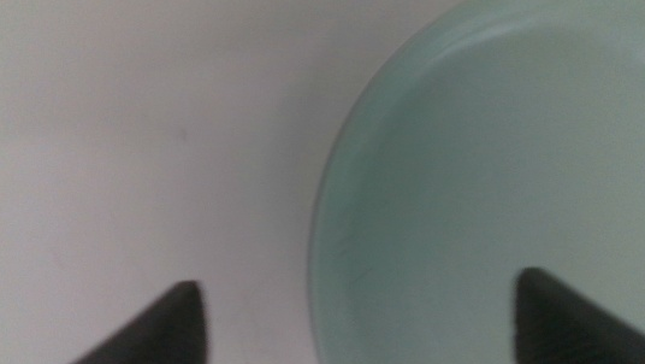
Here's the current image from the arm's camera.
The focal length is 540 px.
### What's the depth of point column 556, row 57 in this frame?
20.6 cm

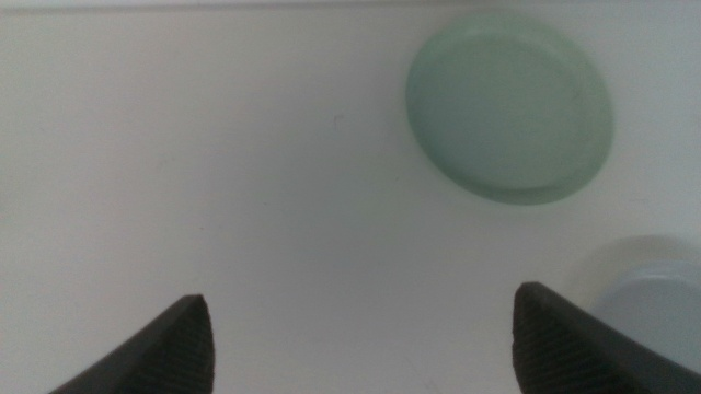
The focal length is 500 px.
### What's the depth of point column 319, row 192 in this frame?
41.2 cm

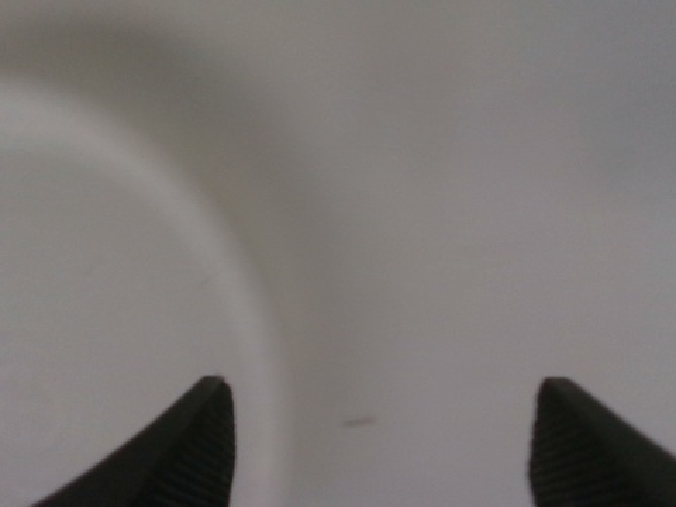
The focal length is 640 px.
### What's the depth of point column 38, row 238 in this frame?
20.3 cm

